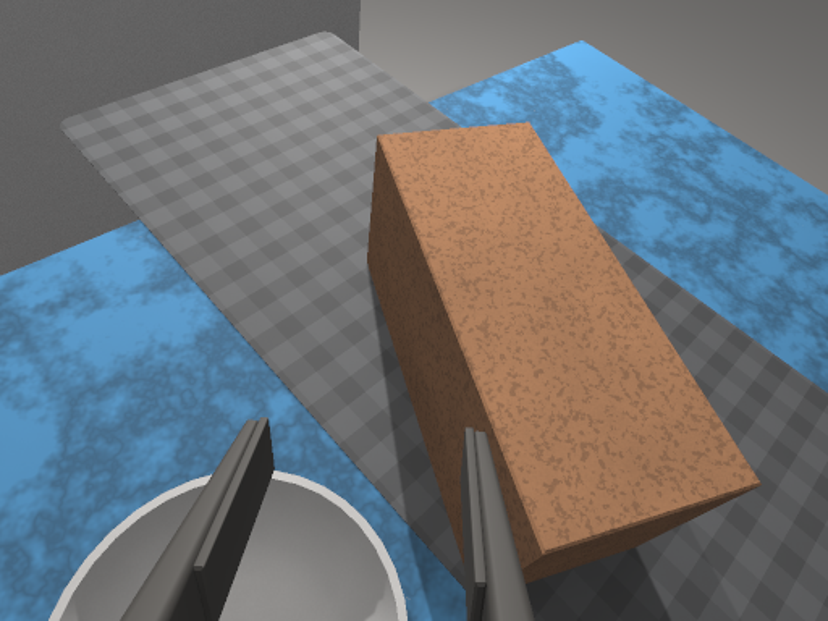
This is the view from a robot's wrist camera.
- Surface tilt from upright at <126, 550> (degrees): 31 deg
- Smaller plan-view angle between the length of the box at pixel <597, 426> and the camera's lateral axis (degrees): 73 deg
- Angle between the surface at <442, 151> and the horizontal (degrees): 0 deg
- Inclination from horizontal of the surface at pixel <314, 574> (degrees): 30 deg
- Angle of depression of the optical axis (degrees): 54 deg
